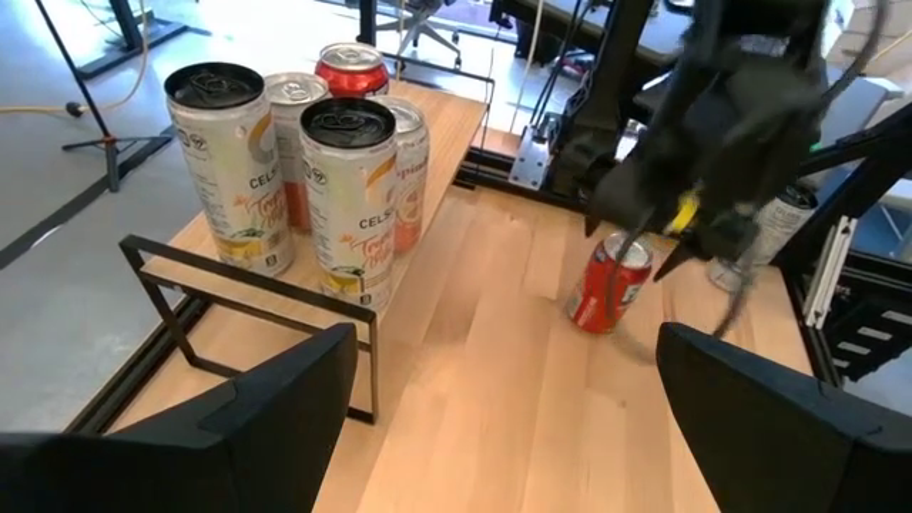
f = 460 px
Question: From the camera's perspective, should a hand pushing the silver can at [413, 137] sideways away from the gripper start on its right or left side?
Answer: right

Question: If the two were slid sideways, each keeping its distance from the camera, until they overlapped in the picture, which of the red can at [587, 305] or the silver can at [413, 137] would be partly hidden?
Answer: the red can

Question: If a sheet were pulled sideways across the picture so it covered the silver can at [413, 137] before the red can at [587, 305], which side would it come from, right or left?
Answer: left

